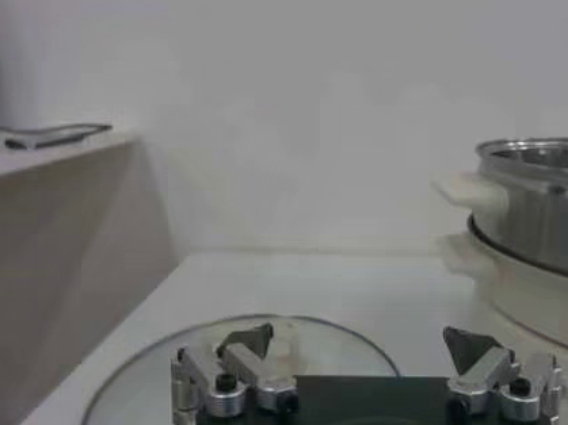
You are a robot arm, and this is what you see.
### Looking at this photo, is the spot at (60,205) or the spot at (335,42) farther from where the picture was taken?
the spot at (60,205)

### What is the distance between the camera and the spot at (514,326)? Roughly is fine.
approximately 35 centimeters

### What depth would a depth sensor at the camera report for the spot at (182,52)? Roughly is fine.
approximately 72 centimeters

### From this vantage point, how far off is the spot at (544,274)? Roughly is fine.
approximately 31 centimeters

### Tell me the distance between the spot at (182,52) and the spot at (544,274). Roughly is fine.
approximately 62 centimeters

### For the spot at (297,293) and the spot at (115,126), which is farther from the camera?
the spot at (115,126)

